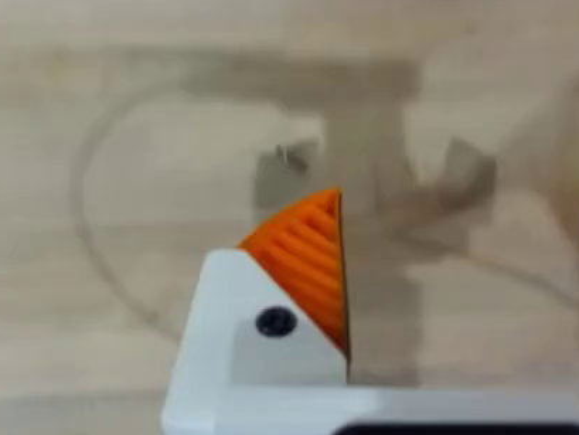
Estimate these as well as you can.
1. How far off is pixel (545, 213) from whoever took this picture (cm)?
Its depth is about 40 centimeters.
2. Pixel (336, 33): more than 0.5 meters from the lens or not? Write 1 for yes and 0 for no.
0
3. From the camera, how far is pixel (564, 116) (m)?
About 0.40 meters.
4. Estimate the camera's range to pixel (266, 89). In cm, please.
It's about 39 centimeters away.
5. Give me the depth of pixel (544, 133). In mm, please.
399 millimeters.
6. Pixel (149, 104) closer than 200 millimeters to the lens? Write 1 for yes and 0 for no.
0
